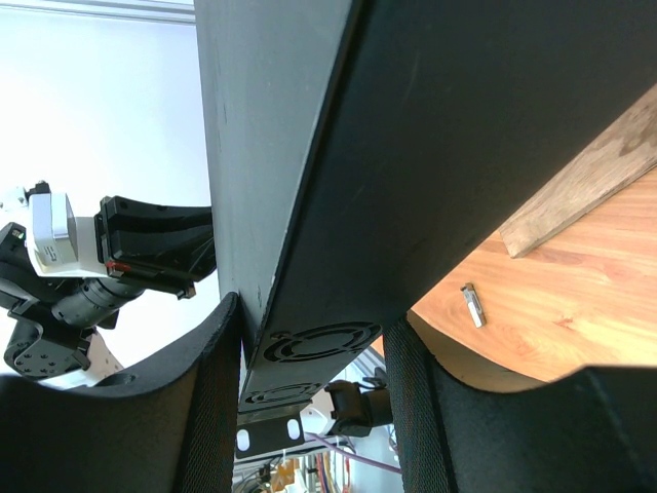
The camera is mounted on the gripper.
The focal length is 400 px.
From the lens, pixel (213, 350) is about 9 centimetres away.
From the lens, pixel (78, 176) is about 81 centimetres away.
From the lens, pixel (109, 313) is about 39 centimetres away.
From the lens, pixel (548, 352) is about 40 centimetres away.
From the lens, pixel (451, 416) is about 6 centimetres away.
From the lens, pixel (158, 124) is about 85 centimetres away.
